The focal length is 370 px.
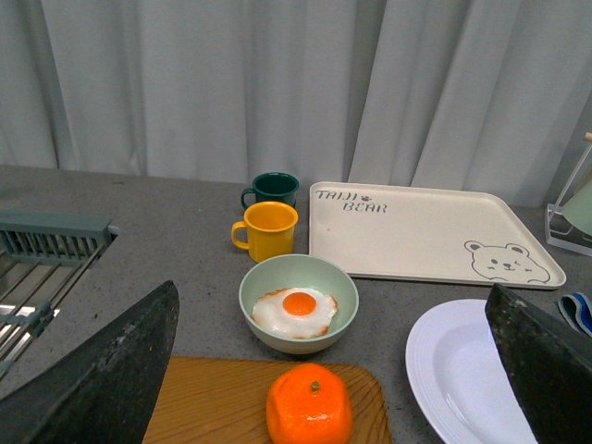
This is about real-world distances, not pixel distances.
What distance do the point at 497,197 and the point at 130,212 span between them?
2.252ft

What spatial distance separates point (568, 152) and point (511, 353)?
75.7cm

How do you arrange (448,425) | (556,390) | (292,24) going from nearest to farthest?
(556,390)
(448,425)
(292,24)

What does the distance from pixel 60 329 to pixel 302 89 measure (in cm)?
50.5

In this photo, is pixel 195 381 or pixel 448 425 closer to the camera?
pixel 448 425

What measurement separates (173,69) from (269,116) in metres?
0.182

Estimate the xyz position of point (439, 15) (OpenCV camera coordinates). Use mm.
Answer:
(224, -328, 566)

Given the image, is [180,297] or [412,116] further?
[412,116]

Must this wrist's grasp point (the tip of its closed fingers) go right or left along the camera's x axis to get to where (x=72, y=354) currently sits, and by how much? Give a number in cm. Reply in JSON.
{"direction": "left", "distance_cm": 5.3}

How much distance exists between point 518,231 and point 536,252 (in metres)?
0.062

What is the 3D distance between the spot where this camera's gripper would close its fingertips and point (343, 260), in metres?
0.458

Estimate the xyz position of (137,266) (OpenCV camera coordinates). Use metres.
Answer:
(-0.225, 0.056, 0.523)

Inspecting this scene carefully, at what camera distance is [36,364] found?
384 millimetres

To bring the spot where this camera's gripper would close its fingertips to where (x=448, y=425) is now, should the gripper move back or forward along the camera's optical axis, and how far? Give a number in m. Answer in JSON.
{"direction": "forward", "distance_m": 0.221}

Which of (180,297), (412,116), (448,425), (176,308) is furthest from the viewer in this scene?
(412,116)

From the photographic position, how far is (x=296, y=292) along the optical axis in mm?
461

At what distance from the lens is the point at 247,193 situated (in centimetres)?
66.6

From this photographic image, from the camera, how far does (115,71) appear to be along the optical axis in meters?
0.650

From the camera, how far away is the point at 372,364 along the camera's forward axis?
16.05 inches

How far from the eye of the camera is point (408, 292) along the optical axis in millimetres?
509

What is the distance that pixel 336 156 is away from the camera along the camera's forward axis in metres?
0.702

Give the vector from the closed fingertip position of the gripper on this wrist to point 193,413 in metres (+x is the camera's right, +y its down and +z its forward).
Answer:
(-0.103, 0.152, 0.233)

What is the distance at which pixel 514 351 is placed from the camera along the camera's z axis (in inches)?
3.41

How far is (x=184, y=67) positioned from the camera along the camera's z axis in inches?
24.75

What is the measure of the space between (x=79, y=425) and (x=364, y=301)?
1.488 ft

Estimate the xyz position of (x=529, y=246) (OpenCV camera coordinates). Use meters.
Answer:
(0.392, 0.032, 0.613)
